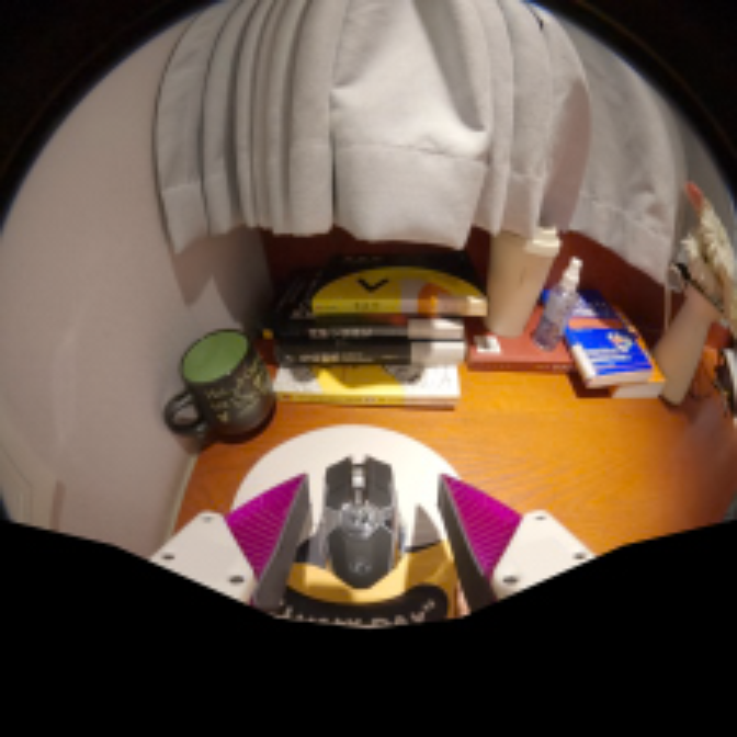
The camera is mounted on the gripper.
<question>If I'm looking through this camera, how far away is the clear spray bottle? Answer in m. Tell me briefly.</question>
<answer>The clear spray bottle sits 0.292 m from the camera.</answer>
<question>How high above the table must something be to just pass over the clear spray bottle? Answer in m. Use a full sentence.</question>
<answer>The top of the clear spray bottle is 0.158 m above the table.</answer>
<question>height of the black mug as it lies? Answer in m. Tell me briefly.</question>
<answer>The black mug stands 0.100 m high.</answer>
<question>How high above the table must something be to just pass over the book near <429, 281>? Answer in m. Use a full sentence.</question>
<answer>The top of the book near <429, 281> is 0.099 m above the table.</answer>
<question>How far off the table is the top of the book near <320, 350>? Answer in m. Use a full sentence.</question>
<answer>Measured up from the table, the highest point of the book near <320, 350> is at 0.055 m.</answer>
